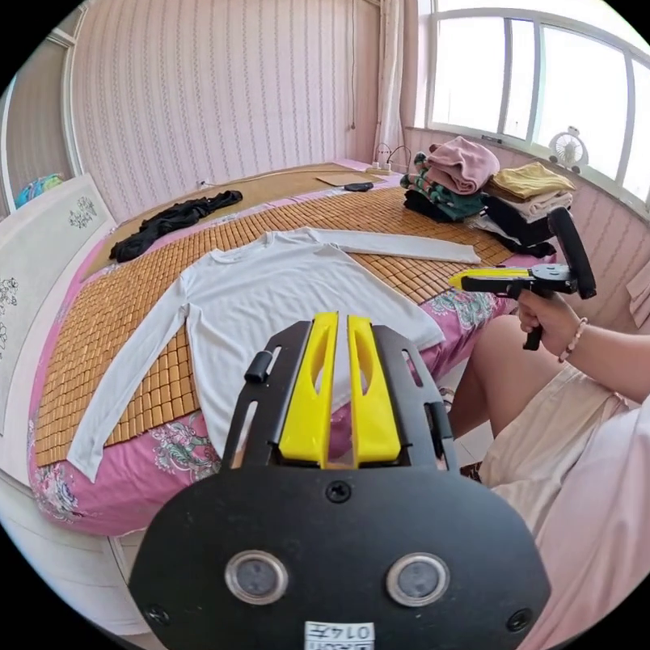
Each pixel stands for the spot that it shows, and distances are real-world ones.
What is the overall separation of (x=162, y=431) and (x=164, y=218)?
133.5 centimetres

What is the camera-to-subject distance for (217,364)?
1.695ft

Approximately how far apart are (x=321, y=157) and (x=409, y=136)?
1.07 metres

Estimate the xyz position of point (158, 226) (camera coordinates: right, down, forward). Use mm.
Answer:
(-1029, -573, 1102)

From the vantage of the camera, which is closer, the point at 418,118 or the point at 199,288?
the point at 199,288

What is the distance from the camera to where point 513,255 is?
0.77 metres

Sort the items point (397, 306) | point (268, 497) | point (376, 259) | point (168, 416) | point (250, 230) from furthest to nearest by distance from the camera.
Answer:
point (250, 230) → point (376, 259) → point (397, 306) → point (168, 416) → point (268, 497)

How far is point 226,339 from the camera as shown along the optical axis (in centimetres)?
55.8

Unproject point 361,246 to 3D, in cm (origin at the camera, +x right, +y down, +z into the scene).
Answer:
(14.0, -30.3, 83.5)

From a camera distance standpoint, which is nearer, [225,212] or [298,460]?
[298,460]

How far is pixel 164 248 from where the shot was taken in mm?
1020

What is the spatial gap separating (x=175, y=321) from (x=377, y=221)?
36.89 inches

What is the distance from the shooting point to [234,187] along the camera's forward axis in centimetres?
175.0

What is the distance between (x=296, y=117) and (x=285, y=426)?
110.40 inches

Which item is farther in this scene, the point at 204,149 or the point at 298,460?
the point at 204,149

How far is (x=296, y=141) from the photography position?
6.458ft

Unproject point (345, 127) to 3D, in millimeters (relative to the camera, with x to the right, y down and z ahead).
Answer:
(187, -2293, 2027)

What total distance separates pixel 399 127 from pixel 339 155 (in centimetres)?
80.9

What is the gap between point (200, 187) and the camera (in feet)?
6.18

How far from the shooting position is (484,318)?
606 mm

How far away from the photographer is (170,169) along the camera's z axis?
1.61 metres

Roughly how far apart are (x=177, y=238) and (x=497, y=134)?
106.74 inches

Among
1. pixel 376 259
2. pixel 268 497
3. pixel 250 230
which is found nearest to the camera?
pixel 268 497
